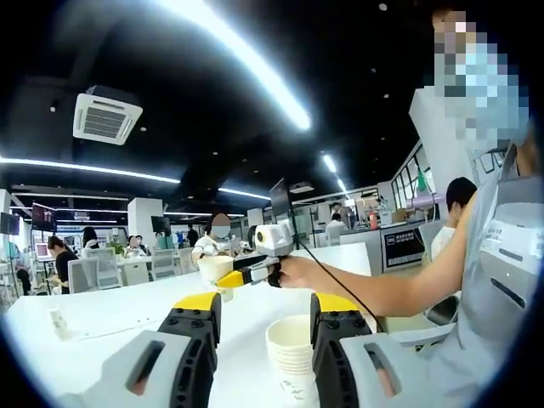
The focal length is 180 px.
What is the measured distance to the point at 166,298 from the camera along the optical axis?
0.609m

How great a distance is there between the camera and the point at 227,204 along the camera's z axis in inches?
230.78

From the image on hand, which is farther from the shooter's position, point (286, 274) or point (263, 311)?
point (263, 311)

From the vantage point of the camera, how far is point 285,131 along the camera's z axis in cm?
314.6

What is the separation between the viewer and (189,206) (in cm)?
574.1

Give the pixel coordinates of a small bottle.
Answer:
[56,321]

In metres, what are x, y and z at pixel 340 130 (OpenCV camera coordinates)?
(1.408, -1.670, 3.200)

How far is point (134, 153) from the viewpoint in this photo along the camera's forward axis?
2684 millimetres

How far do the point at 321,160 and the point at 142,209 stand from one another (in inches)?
229.20

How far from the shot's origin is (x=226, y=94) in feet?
6.736

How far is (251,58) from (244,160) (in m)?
2.720

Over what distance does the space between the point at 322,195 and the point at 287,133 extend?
3021 mm

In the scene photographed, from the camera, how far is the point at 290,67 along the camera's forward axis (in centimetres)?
167.9

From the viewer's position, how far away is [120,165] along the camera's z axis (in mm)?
2843

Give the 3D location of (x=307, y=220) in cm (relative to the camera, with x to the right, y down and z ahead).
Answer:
(108.1, 24.7, 534.9)

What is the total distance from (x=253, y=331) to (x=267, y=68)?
2.235 metres

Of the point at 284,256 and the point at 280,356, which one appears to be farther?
the point at 284,256

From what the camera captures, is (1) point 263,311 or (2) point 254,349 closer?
(2) point 254,349
